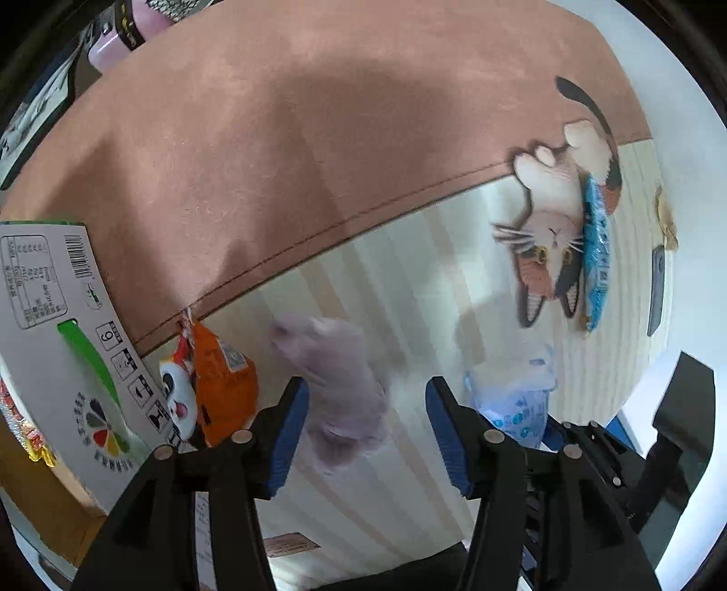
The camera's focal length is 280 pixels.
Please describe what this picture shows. A black two-fingered gripper is positioned above a surface with a cat design, on which lie a blurry purple item, several small colourful packets and a printed cardboard box.
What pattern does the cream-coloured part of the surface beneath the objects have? Pale beige stripes
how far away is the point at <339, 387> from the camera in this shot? Its depth is about 170 mm.
